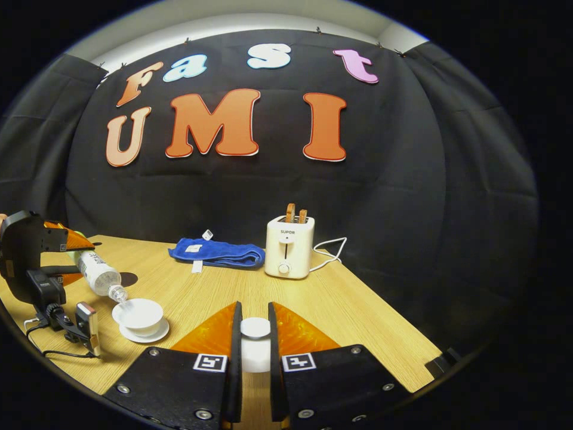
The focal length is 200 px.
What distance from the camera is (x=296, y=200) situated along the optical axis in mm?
680

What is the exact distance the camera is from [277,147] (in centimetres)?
62.9

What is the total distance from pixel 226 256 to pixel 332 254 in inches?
15.80

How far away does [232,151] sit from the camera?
62.7 centimetres

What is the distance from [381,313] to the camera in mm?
304

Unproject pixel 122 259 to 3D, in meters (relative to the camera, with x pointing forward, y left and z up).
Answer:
(0.462, 0.561, -0.177)

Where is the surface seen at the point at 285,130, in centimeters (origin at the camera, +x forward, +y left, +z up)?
(61.3, -0.6, 33.7)

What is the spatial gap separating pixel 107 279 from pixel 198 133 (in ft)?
2.079

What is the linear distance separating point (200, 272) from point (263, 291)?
21.0 centimetres

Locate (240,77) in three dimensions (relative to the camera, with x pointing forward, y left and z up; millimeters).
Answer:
(567, 148, 637)

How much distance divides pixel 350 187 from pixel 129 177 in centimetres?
91.2

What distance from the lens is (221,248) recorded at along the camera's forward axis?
0.617 meters

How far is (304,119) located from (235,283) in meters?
0.638

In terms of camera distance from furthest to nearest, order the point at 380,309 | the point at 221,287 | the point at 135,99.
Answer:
the point at 135,99
the point at 221,287
the point at 380,309

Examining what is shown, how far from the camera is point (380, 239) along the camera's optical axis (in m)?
0.666

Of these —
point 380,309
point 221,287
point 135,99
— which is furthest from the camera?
point 135,99

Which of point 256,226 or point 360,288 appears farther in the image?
point 256,226

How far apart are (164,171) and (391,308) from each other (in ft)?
2.906

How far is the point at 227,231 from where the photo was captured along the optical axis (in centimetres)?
70.5

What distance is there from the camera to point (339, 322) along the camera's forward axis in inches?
11.37

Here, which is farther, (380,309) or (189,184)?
(189,184)

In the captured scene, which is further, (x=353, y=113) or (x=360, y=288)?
(x=353, y=113)

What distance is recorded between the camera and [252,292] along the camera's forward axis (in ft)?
1.323
